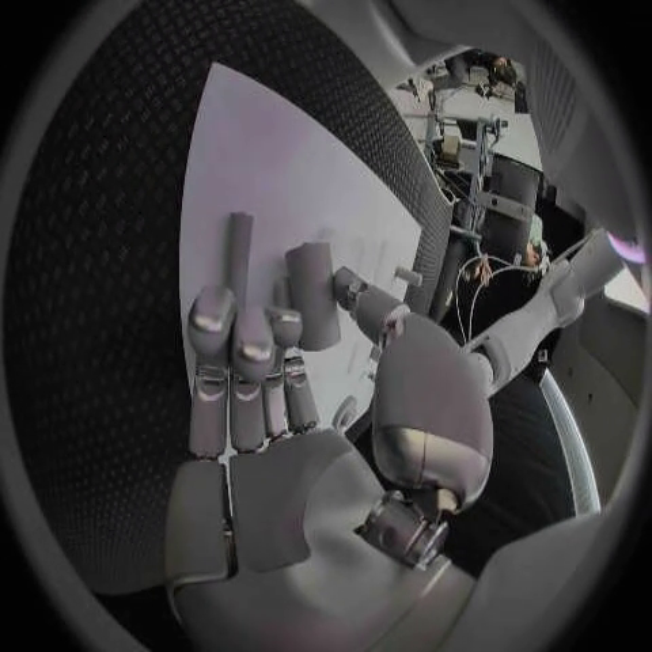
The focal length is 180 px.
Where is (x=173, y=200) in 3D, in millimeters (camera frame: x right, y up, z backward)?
(-83, 56, -73)

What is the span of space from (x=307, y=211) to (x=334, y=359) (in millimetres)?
155

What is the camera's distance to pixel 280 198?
11.7 centimetres

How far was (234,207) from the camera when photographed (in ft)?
0.322

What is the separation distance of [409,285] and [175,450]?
1.467ft

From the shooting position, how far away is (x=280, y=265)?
137 mm

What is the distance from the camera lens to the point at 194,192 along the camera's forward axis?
0.259 ft

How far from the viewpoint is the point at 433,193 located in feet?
1.081

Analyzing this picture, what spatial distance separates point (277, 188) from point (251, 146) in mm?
30

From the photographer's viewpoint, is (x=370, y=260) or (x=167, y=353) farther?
(x=370, y=260)

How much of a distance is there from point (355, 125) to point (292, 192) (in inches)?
3.67

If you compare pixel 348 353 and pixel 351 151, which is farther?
pixel 348 353

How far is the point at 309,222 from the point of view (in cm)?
14.0

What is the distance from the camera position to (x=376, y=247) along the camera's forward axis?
22.2 cm

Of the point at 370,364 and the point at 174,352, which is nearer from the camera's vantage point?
the point at 174,352

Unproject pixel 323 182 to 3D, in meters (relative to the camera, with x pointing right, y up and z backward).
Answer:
(0.002, 0.096, -0.136)

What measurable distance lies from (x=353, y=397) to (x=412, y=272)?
204mm

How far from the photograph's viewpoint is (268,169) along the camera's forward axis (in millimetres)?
103

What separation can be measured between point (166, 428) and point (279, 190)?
17.3cm

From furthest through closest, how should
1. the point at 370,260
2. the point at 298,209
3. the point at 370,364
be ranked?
the point at 370,364 > the point at 370,260 > the point at 298,209

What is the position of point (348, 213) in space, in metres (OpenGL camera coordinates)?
(0.027, 0.088, -0.167)

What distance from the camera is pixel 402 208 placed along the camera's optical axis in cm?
24.1

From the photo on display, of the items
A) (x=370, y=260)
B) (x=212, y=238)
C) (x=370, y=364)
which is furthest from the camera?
(x=370, y=364)
